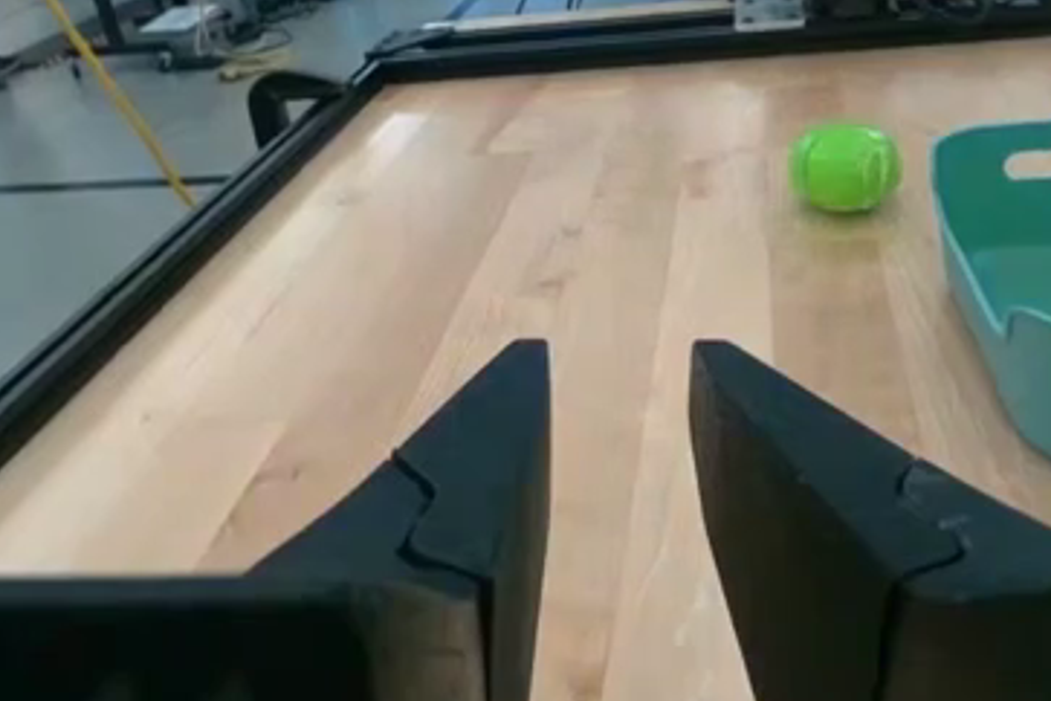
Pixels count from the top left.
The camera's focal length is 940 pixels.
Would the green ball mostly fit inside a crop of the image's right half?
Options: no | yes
yes

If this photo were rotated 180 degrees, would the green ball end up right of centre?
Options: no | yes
no

